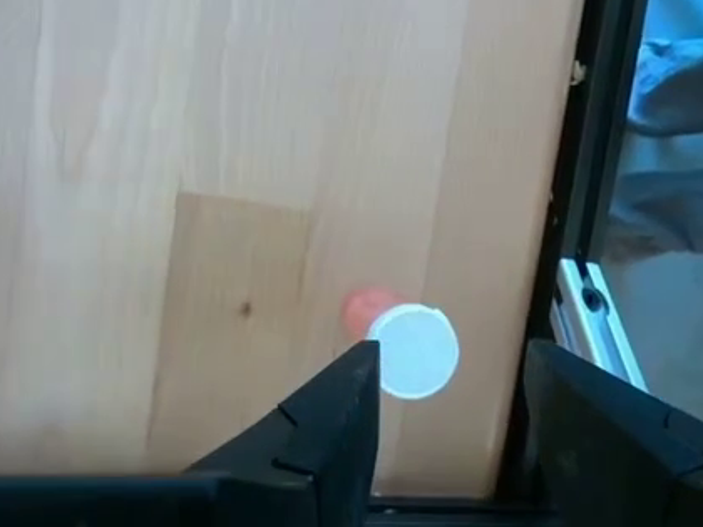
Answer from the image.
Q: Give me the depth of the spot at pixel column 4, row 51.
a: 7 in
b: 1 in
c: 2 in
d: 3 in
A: a
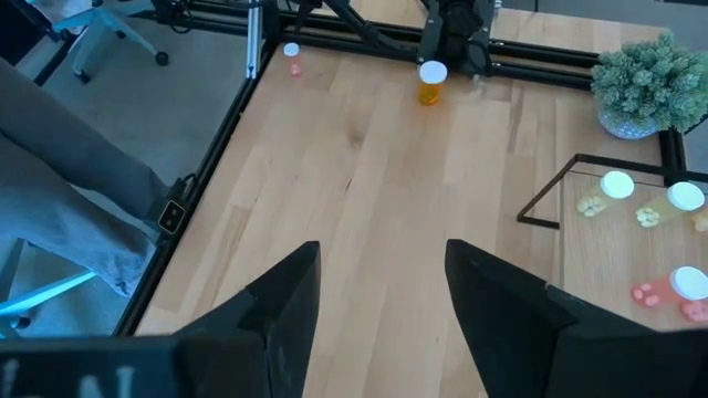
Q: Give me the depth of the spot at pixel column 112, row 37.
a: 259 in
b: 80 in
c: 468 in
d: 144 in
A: b
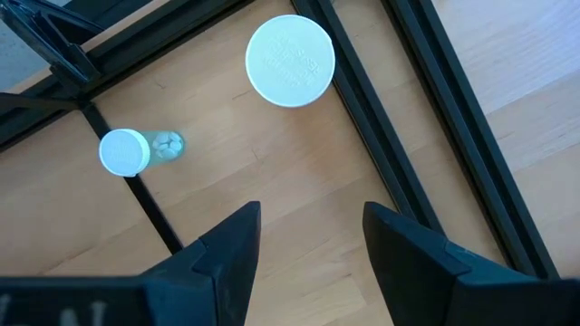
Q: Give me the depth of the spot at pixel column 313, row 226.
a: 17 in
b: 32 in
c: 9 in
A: c
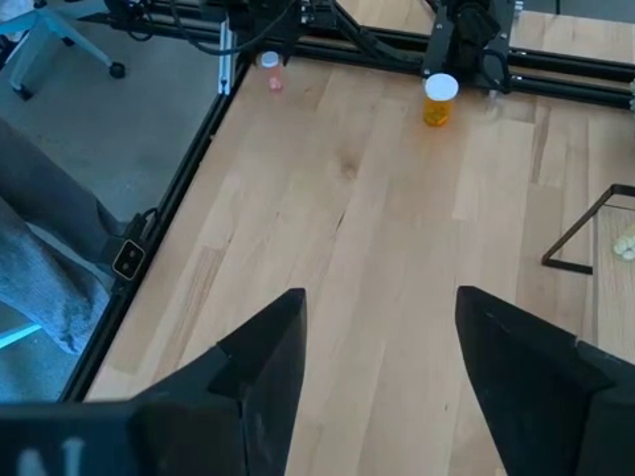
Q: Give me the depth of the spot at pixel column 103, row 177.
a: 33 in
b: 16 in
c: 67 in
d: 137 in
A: c
